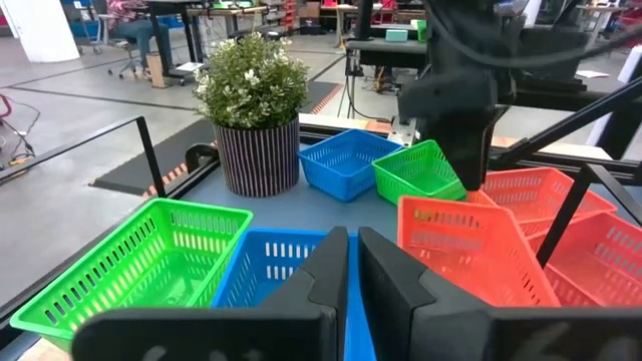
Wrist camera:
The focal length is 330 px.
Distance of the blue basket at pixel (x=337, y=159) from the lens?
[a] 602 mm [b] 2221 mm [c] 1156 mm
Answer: a
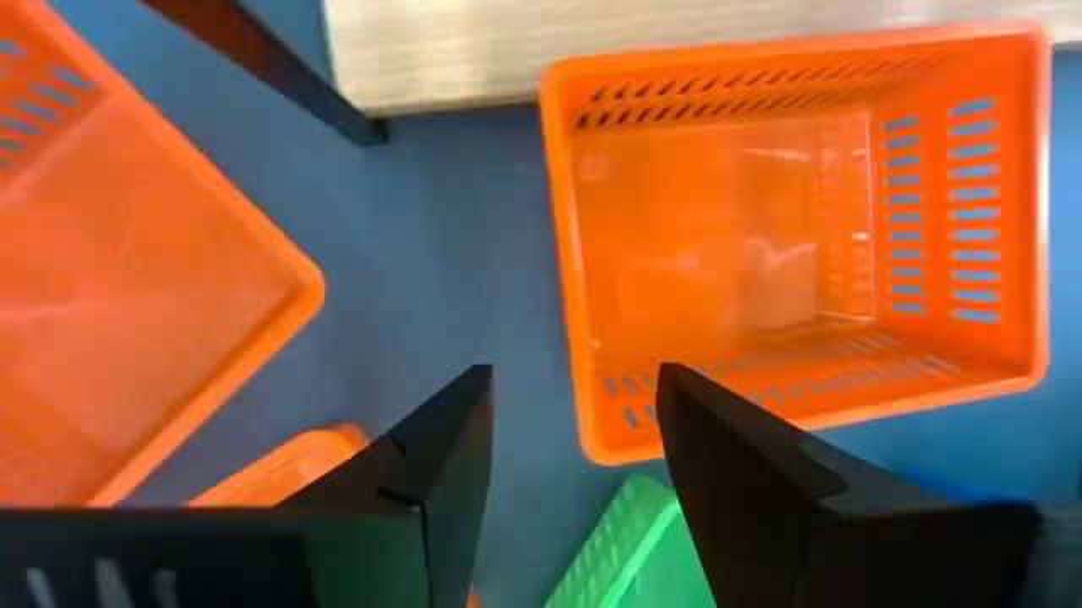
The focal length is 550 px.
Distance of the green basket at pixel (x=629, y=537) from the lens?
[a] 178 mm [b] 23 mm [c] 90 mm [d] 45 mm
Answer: a
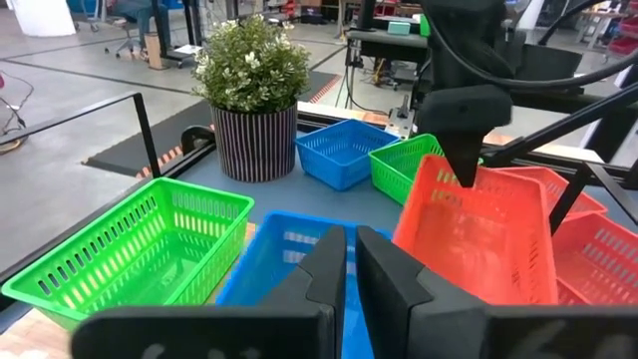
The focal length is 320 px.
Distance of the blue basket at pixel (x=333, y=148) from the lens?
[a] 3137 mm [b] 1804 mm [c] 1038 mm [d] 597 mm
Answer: d
